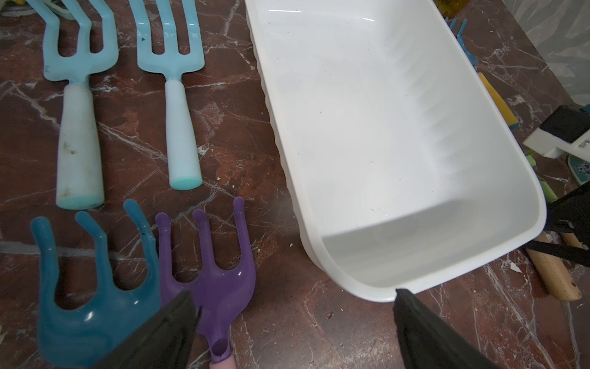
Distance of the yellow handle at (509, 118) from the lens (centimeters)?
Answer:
32 cm
